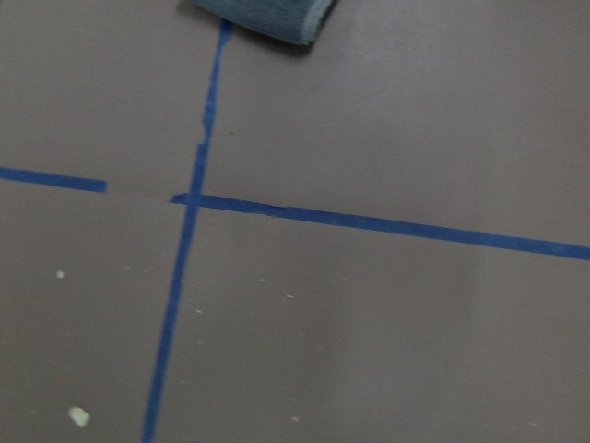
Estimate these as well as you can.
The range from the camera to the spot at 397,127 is 33.0 centimeters.
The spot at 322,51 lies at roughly 33.9 centimeters from the camera.
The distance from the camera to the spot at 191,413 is 31.9 centimeters.
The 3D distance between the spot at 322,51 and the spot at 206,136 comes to 11.4 centimeters.
